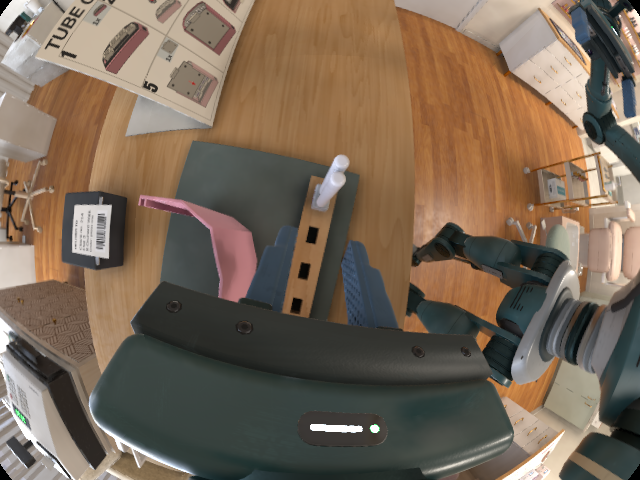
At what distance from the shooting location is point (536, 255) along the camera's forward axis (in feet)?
1.478

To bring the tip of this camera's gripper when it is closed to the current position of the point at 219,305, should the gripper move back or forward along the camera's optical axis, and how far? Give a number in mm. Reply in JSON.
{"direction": "back", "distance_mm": 93}

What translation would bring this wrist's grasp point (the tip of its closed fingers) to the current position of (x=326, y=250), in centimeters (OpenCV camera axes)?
(0.9, 1.1, 18.1)

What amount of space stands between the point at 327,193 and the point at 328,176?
0.055 feet

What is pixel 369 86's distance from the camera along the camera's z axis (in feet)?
1.156

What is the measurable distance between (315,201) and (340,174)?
0.121m

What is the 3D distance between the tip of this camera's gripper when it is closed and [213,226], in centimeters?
8.4

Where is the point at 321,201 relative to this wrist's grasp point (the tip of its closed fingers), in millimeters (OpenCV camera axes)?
(1, -47, 107)

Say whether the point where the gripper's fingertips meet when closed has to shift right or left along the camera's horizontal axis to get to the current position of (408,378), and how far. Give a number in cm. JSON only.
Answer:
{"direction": "right", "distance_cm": 2.3}

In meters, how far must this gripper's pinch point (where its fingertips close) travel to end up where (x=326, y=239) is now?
0.166

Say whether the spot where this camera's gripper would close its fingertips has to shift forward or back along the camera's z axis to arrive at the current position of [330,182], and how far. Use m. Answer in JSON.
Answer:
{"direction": "forward", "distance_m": 0.026}

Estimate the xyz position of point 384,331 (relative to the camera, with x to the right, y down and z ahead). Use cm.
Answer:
(2.0, 2.8, 6.6)

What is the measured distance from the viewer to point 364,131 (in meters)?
0.351

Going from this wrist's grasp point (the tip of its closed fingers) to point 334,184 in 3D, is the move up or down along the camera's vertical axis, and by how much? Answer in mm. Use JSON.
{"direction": "up", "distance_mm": 47}

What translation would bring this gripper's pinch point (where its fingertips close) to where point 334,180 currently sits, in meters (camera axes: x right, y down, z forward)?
(0.011, -0.050, 0.022)

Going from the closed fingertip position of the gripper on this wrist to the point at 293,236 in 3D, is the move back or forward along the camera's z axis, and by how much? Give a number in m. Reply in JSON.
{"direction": "back", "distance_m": 0.018}

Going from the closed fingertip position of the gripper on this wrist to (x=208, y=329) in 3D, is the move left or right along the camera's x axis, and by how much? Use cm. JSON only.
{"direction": "left", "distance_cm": 2.8}

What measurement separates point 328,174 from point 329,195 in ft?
0.064

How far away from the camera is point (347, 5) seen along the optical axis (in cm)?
34.8

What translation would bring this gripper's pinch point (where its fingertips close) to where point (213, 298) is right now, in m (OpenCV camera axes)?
(-0.031, 0.012, -0.091)
